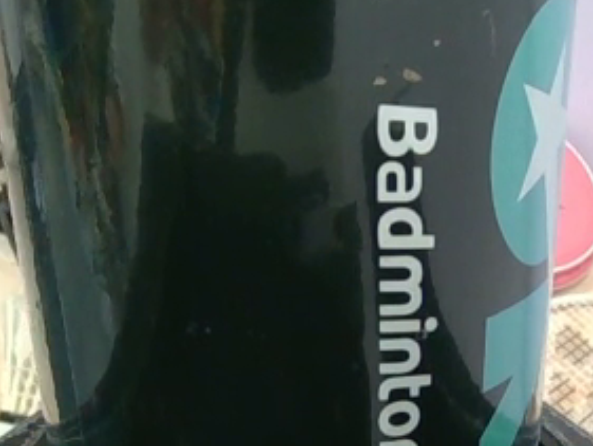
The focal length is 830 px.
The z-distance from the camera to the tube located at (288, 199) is 7.6 cm.
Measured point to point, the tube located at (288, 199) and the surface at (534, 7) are 3.0 cm apart.
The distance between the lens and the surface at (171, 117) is 7.5 cm.
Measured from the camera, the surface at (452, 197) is 8.0 cm away.
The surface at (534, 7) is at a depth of 8.0 cm.
